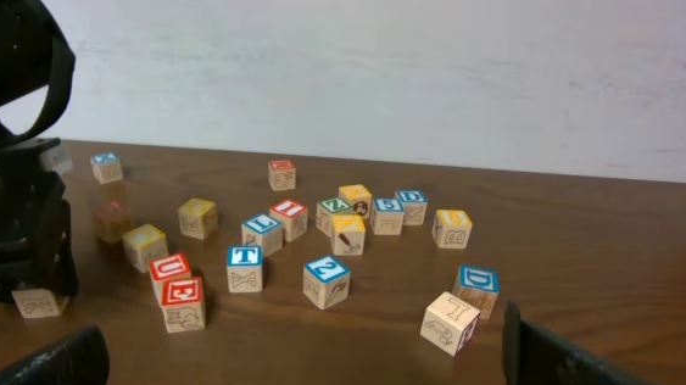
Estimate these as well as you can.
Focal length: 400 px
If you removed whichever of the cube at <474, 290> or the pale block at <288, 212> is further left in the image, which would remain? the cube
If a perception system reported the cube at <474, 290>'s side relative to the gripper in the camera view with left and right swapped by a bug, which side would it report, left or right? left
